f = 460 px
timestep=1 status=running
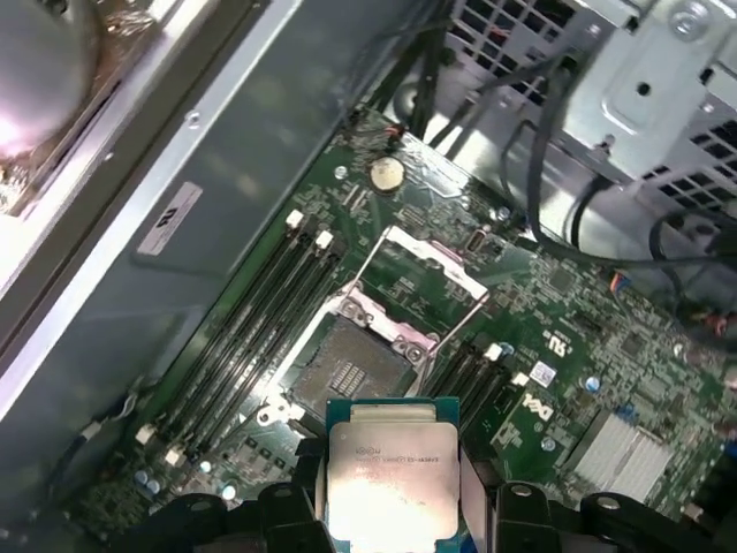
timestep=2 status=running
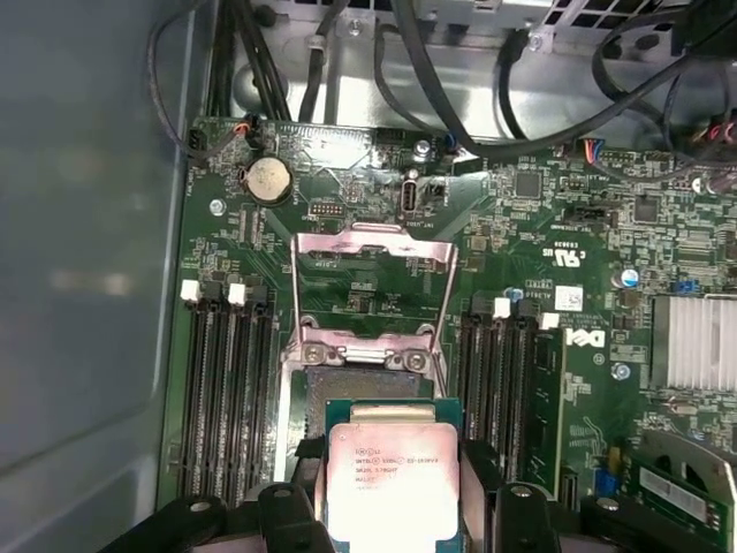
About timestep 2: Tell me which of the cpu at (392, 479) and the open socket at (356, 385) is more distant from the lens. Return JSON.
{"estimate": "open socket"}

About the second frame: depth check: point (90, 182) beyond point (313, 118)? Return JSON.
{"estimate": false}

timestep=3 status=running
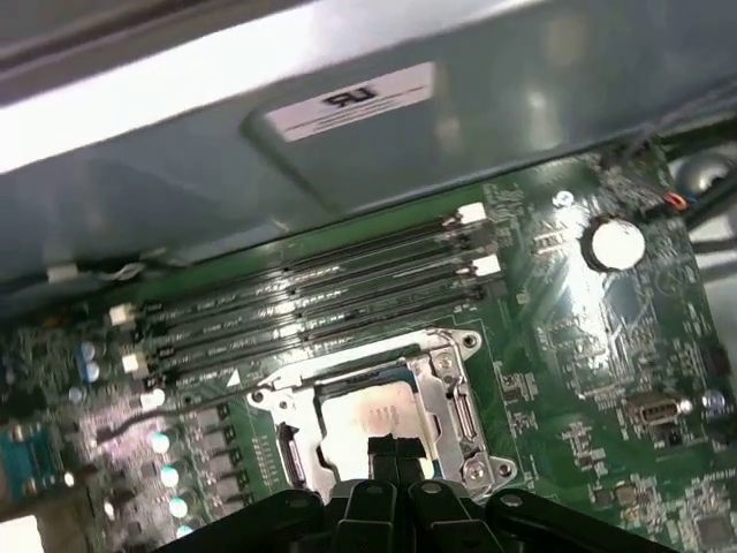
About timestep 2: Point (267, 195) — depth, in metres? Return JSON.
{"estimate_m": 0.210}

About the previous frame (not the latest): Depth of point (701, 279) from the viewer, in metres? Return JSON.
{"estimate_m": 0.218}

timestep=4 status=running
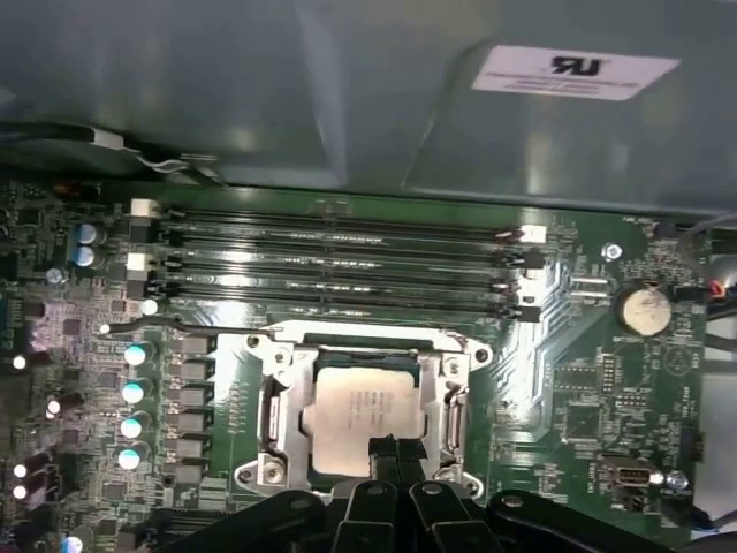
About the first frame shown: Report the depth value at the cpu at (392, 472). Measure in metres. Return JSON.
{"estimate_m": 0.144}

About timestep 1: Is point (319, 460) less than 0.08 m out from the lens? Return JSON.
{"estimate": false}

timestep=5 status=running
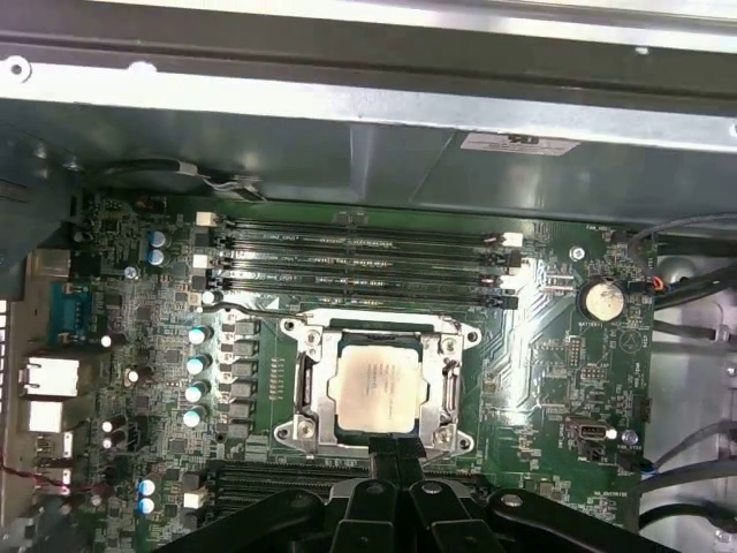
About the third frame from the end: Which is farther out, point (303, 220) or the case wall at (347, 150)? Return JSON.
{"estimate": "point (303, 220)"}

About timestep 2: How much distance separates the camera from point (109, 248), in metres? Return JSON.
{"estimate_m": 0.161}

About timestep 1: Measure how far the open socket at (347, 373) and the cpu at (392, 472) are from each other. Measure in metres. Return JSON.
{"estimate_m": 0.128}

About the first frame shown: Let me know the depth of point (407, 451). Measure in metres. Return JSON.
{"estimate_m": 0.145}

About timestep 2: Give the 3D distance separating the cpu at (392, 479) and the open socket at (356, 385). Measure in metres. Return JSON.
{"estimate_m": 0.068}

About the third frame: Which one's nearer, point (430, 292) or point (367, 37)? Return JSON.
{"estimate": "point (367, 37)"}

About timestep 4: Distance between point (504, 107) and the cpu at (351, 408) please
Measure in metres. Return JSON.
{"estimate_m": 0.127}

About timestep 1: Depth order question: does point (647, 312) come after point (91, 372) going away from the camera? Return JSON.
{"estimate": true}

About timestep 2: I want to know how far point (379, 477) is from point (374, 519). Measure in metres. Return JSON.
{"estimate_m": 0.013}

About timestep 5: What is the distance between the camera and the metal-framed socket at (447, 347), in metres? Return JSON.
{"estimate_m": 0.232}

